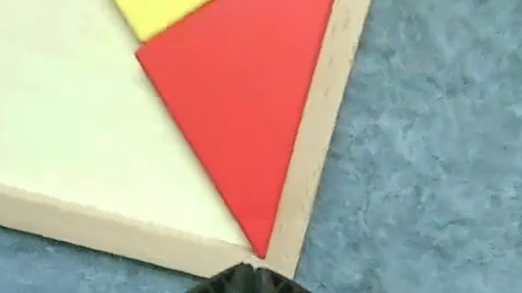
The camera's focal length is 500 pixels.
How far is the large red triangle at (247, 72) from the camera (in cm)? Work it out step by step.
Actual size: about 4.7 cm
Edge pixels: (144, 44), (308, 89)
Size in the image = sqrt((308 - 144)^2 + (89 - 44)^2) = 170 px
Depth = focal length * actual size / size in the image = 500 * 4.7 / 170 = 13.8 cm
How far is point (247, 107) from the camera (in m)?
0.14
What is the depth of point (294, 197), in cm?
14.1
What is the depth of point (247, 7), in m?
0.13
